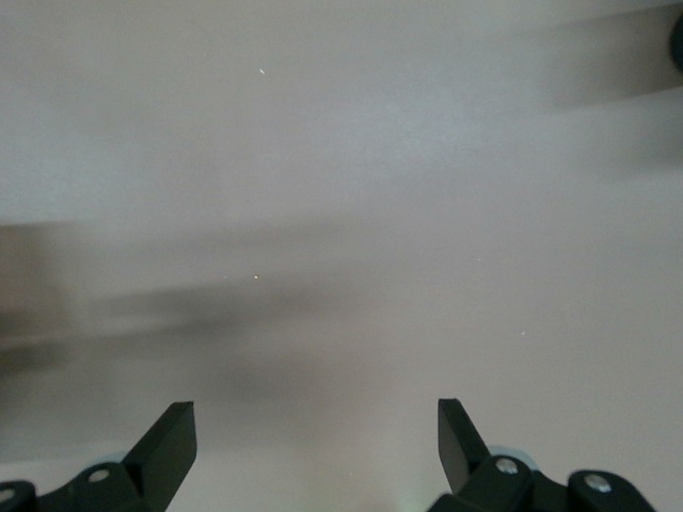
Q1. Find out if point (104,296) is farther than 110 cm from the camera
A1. No.

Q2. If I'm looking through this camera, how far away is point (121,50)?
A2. Close to 52.9 cm.

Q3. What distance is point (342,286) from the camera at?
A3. 58.6 cm or so.

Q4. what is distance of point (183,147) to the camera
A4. I'd estimate 55.3 cm.

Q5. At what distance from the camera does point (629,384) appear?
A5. Maybe 60.2 cm.

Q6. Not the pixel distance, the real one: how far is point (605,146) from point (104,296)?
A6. approx 72.5 cm

